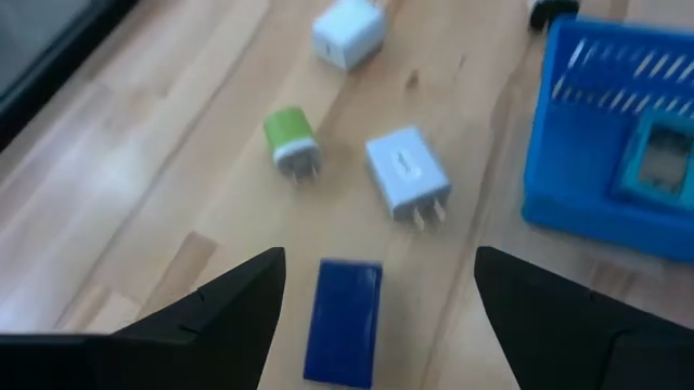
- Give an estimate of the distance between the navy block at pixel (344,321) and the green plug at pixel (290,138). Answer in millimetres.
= 109
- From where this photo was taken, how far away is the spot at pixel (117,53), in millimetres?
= 303
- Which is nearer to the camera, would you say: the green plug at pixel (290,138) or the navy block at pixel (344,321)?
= navy block
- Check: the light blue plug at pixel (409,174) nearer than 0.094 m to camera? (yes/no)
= no
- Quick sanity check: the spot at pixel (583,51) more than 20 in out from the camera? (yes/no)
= no
